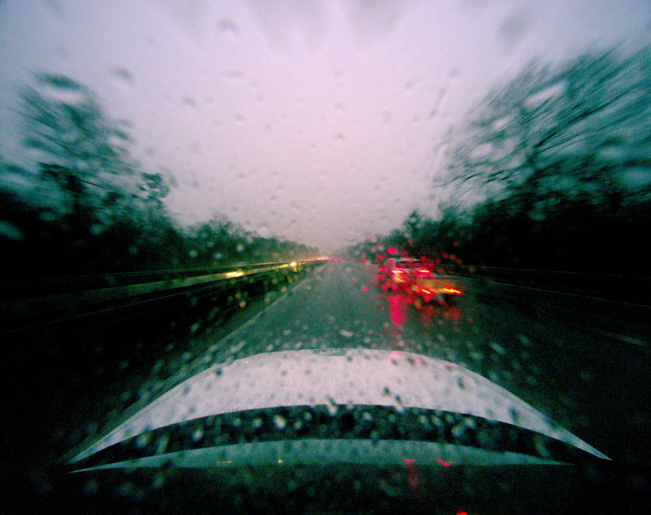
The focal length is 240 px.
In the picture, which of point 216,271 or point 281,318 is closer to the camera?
point 281,318

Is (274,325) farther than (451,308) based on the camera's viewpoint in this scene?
No

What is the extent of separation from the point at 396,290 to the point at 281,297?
472 cm

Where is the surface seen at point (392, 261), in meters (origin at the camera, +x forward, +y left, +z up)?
(10.37, -2.66, -0.23)

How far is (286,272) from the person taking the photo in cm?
1744

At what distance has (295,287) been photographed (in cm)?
1343

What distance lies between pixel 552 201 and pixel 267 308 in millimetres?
28520

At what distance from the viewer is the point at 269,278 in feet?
52.2

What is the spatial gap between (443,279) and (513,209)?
28.3m

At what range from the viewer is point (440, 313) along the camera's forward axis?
6938mm

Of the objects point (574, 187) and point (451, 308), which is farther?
point (574, 187)

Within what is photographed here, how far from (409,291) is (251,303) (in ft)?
20.4

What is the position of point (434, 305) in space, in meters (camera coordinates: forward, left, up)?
(7.10, -3.05, -1.41)

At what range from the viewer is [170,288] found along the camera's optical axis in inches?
267

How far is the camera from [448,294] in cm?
708

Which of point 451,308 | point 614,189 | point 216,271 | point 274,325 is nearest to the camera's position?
point 274,325

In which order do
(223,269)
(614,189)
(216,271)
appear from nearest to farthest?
(216,271) → (223,269) → (614,189)

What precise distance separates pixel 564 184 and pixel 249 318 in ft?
120

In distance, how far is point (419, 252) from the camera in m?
10.1

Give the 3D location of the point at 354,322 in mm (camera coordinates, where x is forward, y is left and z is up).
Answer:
(5789, -583, -1549)

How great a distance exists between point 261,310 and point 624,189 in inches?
1180

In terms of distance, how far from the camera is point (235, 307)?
7437mm

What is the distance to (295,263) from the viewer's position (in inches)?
1067
